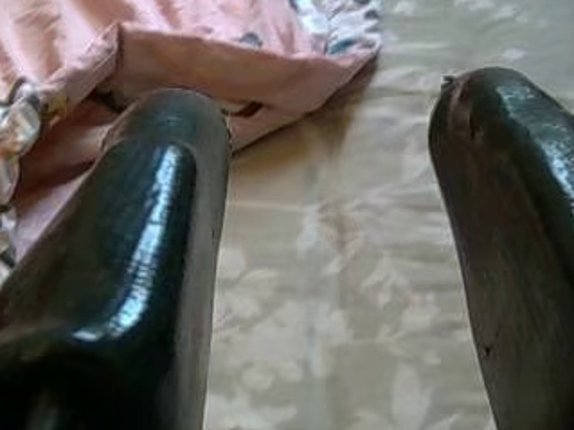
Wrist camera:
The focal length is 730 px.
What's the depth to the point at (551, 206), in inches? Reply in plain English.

The point at (551, 206) is at a depth of 2.5 inches.

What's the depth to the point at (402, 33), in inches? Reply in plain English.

The point at (402, 33) is at a depth of 28.4 inches.

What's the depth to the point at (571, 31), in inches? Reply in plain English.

The point at (571, 31) is at a depth of 28.4 inches.

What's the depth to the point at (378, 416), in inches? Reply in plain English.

The point at (378, 416) is at a depth of 17.2 inches.

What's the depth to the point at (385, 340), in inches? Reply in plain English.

The point at (385, 340) is at a depth of 18.7 inches.

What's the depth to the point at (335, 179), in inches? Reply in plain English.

The point at (335, 179) is at a depth of 22.9 inches.

